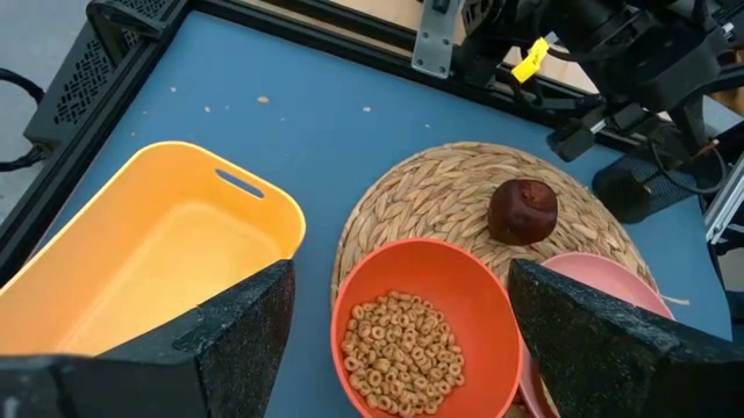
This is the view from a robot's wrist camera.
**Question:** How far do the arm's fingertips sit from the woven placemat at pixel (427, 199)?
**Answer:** 30.9 centimeters

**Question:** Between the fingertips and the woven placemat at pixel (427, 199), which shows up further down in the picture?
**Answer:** the fingertips

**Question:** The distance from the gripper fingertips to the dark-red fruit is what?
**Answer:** 26.9 centimeters

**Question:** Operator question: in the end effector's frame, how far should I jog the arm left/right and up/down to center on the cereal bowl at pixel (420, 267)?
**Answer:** right 2.8 centimeters and down 10.2 centimeters

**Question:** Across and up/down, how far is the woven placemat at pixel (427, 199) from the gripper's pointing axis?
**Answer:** right 4.6 centimeters and down 7.1 centimeters

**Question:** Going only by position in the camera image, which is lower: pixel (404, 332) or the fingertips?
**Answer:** pixel (404, 332)

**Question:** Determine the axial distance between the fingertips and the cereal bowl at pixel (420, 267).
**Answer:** 19.7 centimeters

